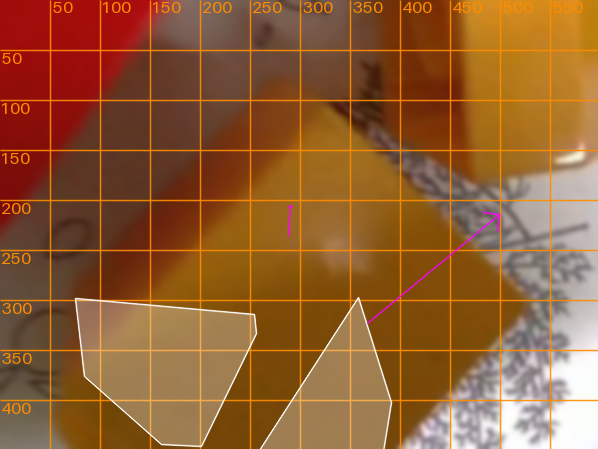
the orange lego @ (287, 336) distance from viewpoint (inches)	3.6
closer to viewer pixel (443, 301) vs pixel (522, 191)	pixel (443, 301)
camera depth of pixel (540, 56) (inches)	3.6
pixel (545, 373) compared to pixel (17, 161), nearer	pixel (17, 161)
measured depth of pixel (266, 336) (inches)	3.6
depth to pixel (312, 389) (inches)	3.7
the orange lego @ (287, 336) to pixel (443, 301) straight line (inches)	0.6
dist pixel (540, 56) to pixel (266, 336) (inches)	1.6
